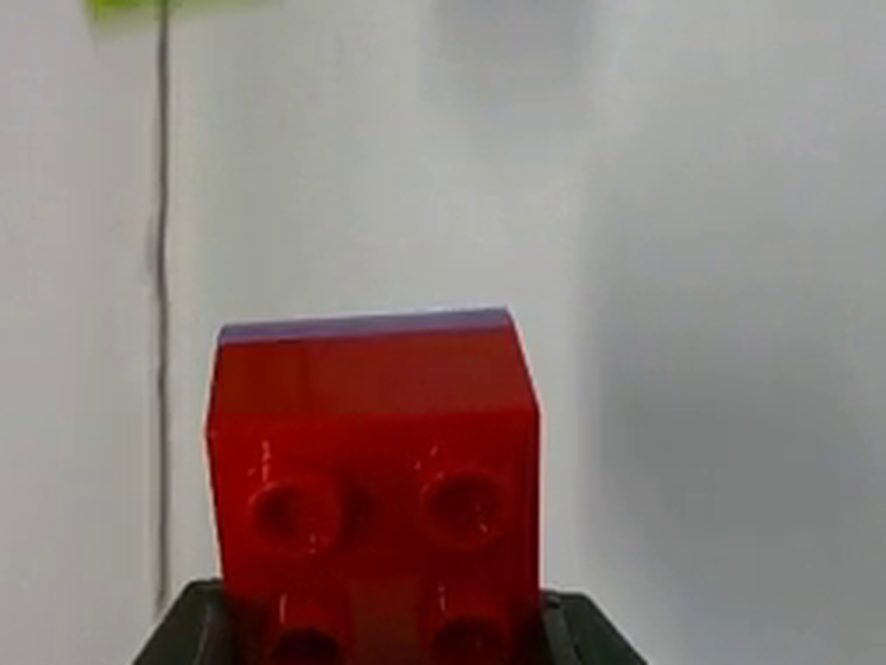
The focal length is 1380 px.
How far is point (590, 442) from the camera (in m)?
0.325
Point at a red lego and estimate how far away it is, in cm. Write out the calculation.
Pixel: (372, 446)
Opposite edges: (244, 622), (538, 602)
Apparent size = √((538 − 244)² + (622 − 602)²) = 295 px
Real size ≈ 2.9 cm
Distance = focal length × real size ÷ apparent size = 1380 × 2.9 ÷ 295 = 13.6 cm
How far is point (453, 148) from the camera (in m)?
0.355
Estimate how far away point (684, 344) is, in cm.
31.5
